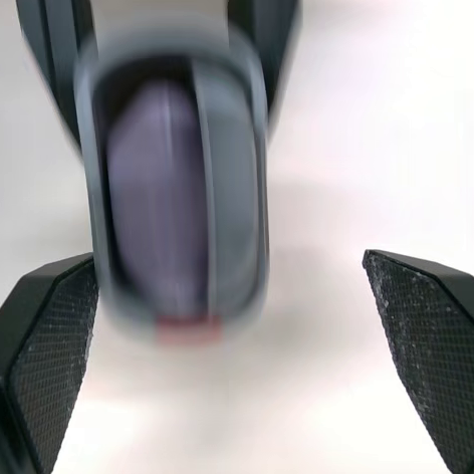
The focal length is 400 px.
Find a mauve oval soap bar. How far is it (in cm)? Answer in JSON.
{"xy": [155, 155], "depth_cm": 7.7}
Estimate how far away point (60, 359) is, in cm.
7.3
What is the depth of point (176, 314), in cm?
7.6
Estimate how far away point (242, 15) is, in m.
0.099
